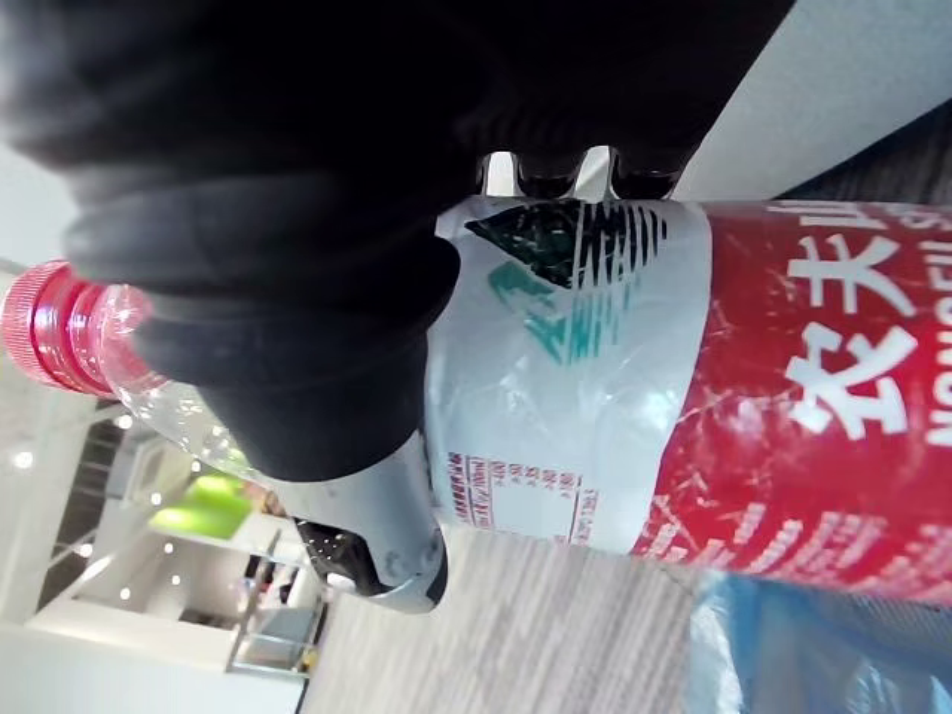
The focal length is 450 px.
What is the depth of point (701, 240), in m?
0.072
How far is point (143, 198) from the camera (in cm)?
4.6
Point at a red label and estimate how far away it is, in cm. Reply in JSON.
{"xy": [808, 461], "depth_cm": 6.5}
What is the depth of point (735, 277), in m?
0.069
